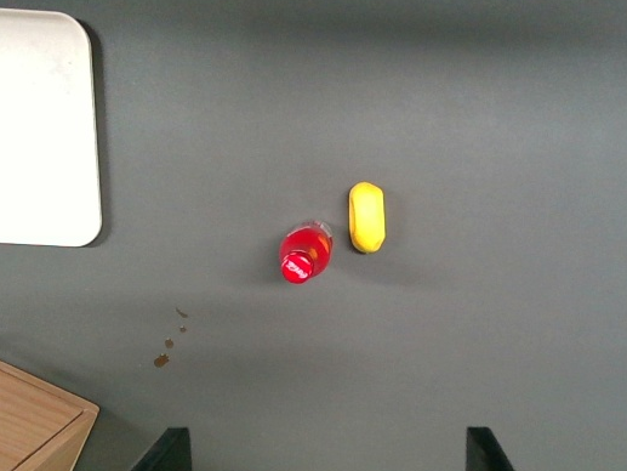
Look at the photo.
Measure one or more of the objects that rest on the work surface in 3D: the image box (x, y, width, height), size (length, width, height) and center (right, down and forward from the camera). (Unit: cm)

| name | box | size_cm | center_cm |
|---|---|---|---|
| red bottle | [279, 221, 53, 63] | [4.5, 4.1, 18.6] | [-0.5, 0.9, 50.1] |

